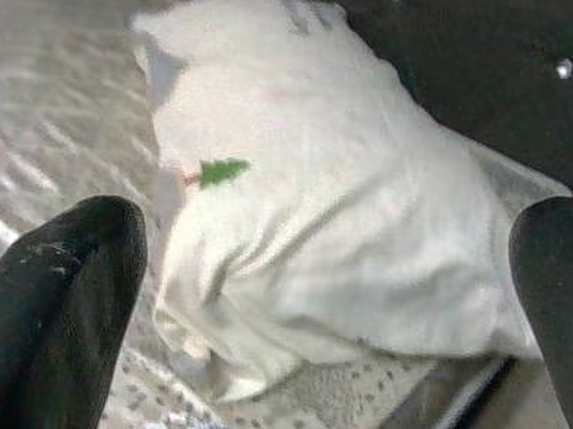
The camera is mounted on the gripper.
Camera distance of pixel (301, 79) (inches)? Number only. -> 23.8
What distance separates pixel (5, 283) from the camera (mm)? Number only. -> 69
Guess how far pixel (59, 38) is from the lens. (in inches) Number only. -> 37.7
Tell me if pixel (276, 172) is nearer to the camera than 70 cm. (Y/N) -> Y.
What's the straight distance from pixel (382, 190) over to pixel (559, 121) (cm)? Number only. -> 40.4
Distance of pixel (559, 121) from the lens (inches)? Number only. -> 30.8
